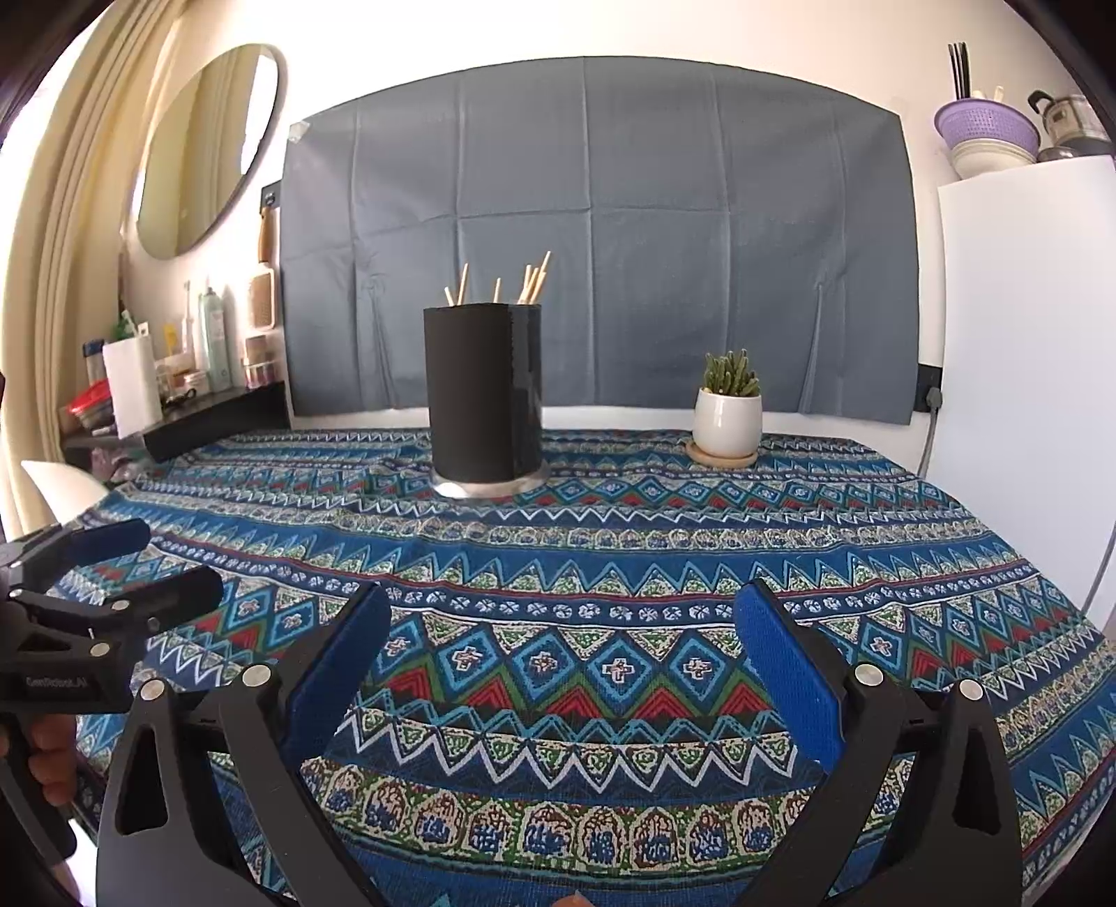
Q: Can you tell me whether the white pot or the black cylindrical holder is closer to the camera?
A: the black cylindrical holder
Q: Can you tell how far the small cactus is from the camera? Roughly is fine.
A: about 421 mm
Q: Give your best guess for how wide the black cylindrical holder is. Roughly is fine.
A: about 99 mm
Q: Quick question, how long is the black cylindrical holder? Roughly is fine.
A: about 161 mm
